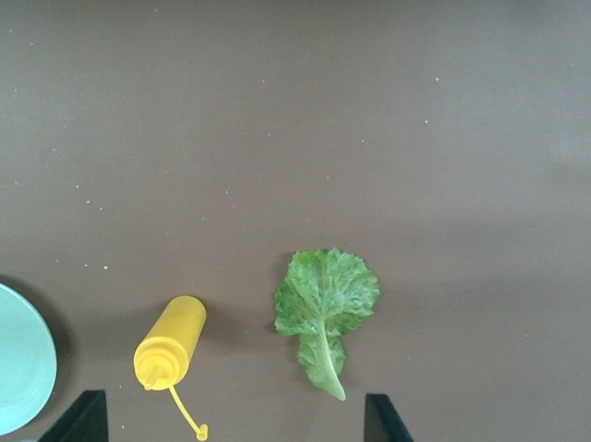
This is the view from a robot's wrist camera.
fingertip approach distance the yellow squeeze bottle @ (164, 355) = 200 mm.
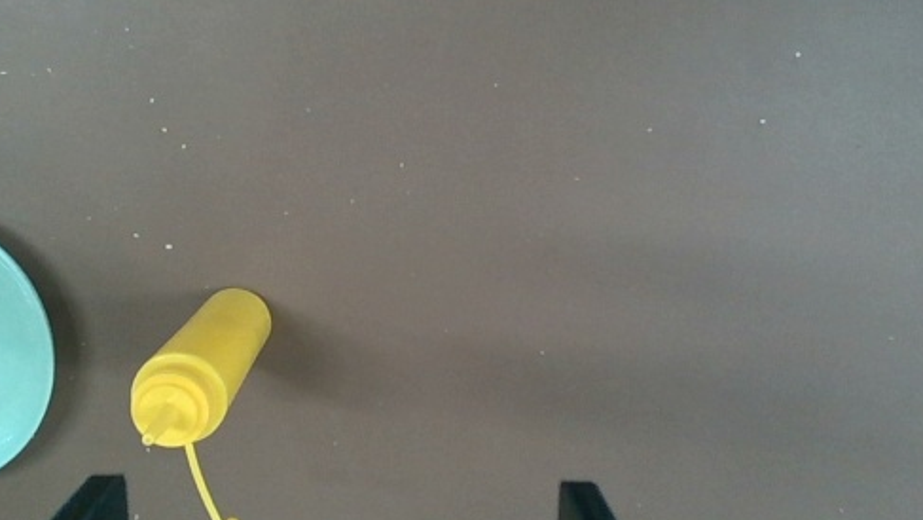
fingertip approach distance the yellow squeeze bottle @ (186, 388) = 187 mm.
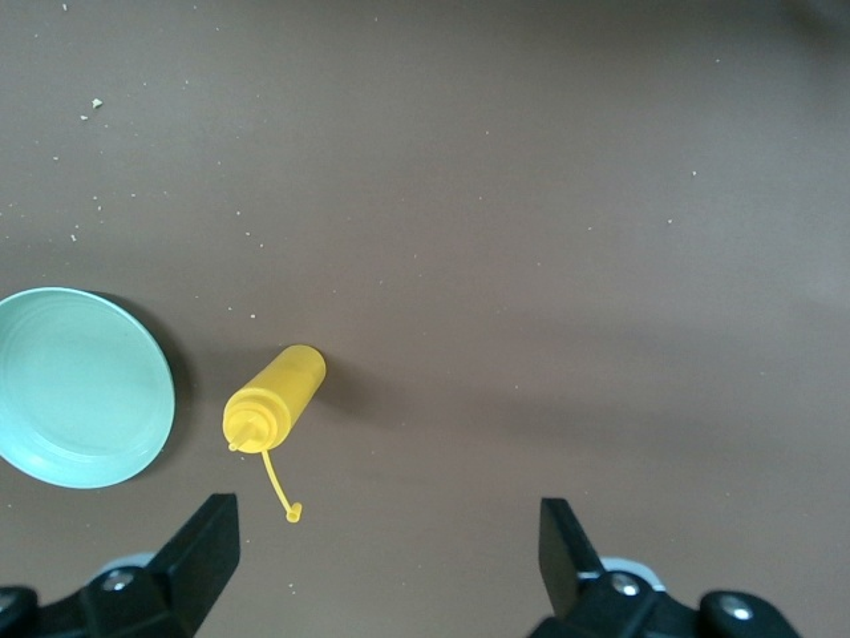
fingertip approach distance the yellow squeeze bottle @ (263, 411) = 188 mm.
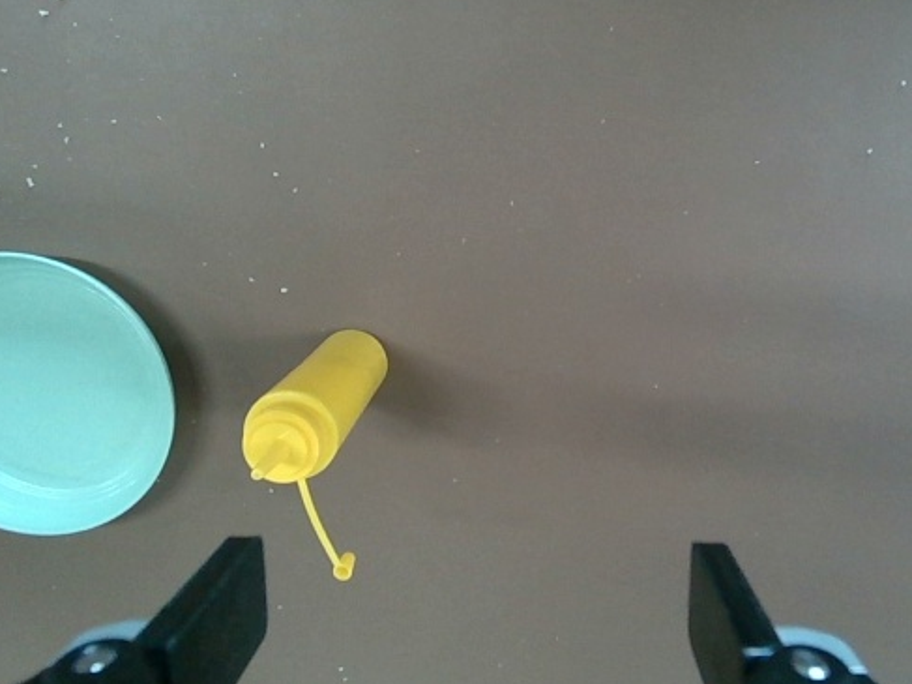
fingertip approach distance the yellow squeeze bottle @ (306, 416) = 193 mm.
